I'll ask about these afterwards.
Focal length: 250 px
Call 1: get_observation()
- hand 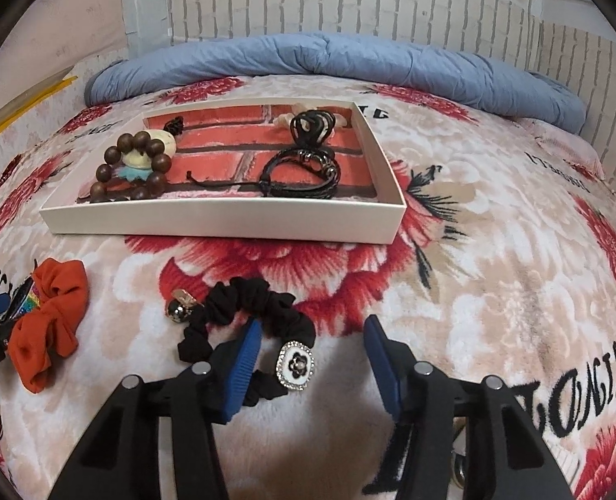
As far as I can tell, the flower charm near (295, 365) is 104 mm from the camera.
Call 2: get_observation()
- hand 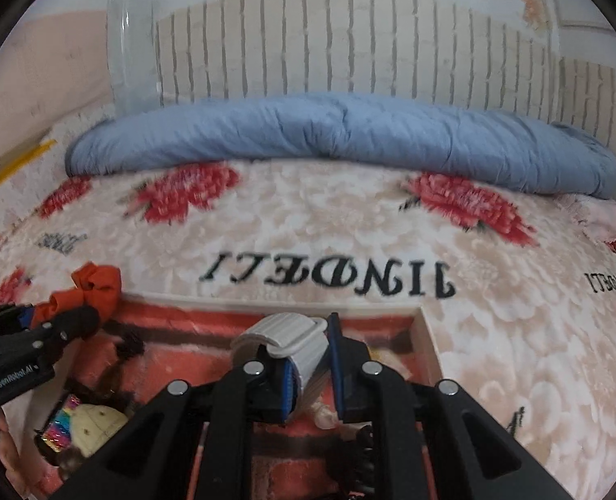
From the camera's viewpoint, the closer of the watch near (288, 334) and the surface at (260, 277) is the watch near (288, 334).
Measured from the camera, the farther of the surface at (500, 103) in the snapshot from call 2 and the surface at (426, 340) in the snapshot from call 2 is the surface at (500, 103) in the snapshot from call 2.
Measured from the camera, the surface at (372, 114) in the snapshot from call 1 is 355 mm away.
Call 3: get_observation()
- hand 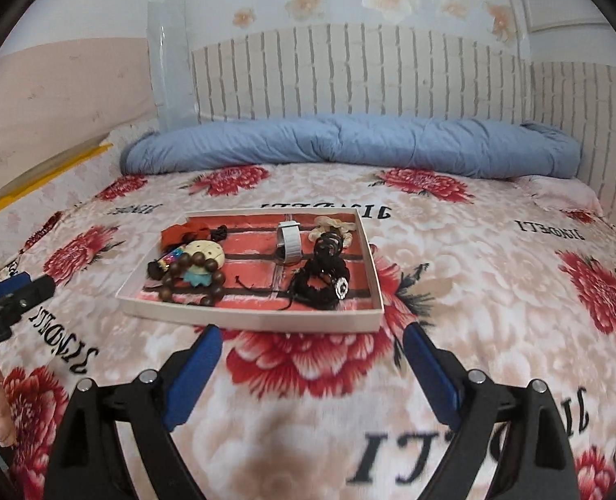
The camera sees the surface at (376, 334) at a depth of 256 mm.
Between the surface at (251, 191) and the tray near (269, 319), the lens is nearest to the tray near (269, 319).
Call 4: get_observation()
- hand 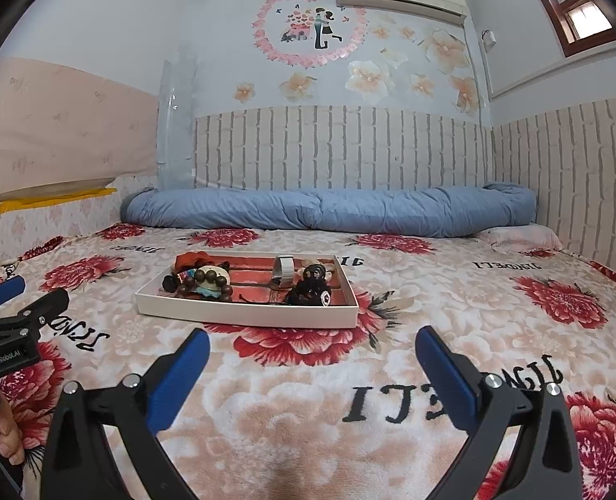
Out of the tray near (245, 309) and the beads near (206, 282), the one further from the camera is the beads.
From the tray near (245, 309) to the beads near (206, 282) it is 117 mm.
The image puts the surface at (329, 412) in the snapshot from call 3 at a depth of 183 mm.
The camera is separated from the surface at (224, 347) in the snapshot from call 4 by 276 mm.
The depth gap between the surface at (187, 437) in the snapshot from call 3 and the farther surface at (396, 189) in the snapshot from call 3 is 418 mm.
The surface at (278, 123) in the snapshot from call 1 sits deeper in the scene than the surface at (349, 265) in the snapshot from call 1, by 99 mm.
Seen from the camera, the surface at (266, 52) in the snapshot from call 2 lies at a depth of 720 mm.
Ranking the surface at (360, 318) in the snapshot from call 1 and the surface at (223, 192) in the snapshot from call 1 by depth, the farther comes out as the surface at (223, 192) in the snapshot from call 1.
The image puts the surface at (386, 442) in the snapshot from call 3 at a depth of 152 mm.
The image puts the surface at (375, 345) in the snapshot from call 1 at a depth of 98 mm.
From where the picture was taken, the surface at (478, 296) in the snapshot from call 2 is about 227 mm away.
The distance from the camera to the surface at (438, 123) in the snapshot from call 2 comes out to 489 mm.
